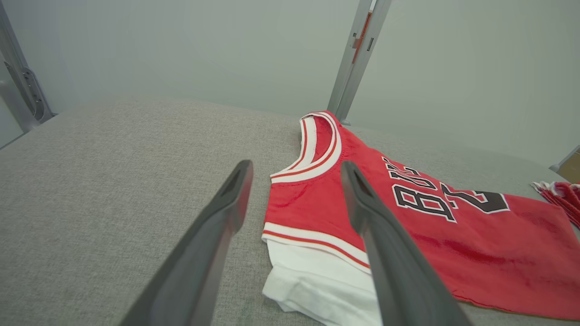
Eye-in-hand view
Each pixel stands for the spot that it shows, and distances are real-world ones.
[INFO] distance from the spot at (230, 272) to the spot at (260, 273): 0.026 m
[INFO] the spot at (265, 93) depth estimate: 0.706 m
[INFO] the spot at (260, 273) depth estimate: 0.188 m
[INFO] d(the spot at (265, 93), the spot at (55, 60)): 0.658 m
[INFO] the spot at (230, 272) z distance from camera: 0.185 m
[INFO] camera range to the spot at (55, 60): 0.643 m
